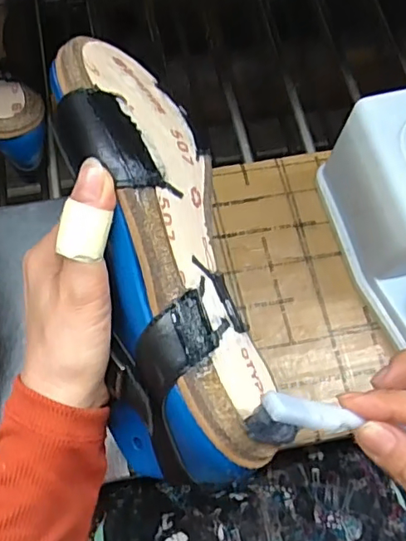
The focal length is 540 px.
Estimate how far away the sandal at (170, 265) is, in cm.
26.6
